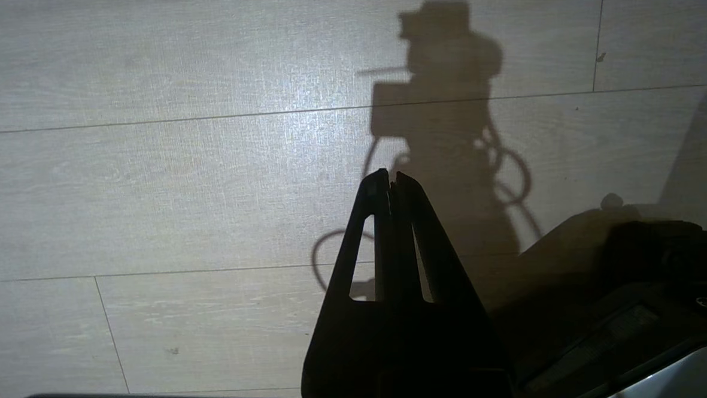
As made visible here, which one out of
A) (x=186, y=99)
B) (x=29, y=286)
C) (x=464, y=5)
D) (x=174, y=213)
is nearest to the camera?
(x=464, y=5)

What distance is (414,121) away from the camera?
0.451 meters

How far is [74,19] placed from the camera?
42.8 centimetres

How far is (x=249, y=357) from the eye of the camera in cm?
55.3

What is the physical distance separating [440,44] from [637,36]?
21.4 centimetres

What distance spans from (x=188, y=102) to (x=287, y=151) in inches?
4.95

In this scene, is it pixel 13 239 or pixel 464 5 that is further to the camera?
pixel 13 239

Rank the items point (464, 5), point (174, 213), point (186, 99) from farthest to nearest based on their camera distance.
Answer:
point (174, 213)
point (186, 99)
point (464, 5)

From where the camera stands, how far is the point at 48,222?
501 millimetres

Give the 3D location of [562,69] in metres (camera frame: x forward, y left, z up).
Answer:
(0.431, -0.233, 0.144)

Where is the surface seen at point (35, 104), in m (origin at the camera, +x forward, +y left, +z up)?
(0.457, 0.374, 0.111)

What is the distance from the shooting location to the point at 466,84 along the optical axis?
0.438 metres

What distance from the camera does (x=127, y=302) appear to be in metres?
0.532

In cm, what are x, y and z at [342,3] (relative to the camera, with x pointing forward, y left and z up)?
(41.6, 1.1, 20.9)

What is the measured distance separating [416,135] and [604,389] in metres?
0.298

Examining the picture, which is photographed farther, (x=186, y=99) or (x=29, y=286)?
(x=29, y=286)

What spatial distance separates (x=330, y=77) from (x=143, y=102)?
21.9 centimetres

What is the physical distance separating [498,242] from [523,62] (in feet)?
0.707

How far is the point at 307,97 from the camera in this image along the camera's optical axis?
44.6cm

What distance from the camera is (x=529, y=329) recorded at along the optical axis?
52.7 centimetres

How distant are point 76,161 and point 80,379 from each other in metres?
0.336

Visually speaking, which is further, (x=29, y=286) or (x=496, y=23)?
(x=29, y=286)

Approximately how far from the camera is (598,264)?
0.498 metres
